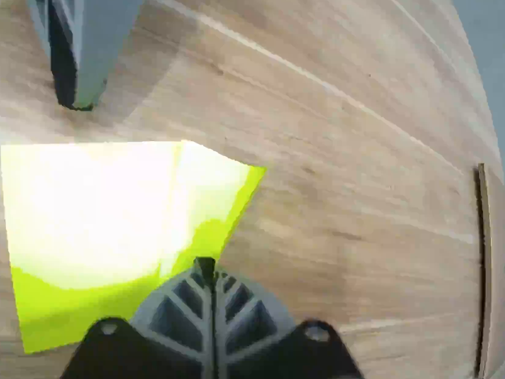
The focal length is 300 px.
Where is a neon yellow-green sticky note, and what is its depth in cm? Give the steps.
Location: (105, 219)
Edge pixels: (8, 249), (225, 244)
Apparent size = sqrt((225 - 8)^2 + (249 - 244)^2) = 217 px
True size: about 8.7 cm
Depth = focal length * true size / apparent size = 300 * 8.7 / 217 = 12.0 cm
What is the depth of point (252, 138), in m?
0.169
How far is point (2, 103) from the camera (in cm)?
10.8
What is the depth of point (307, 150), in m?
0.190
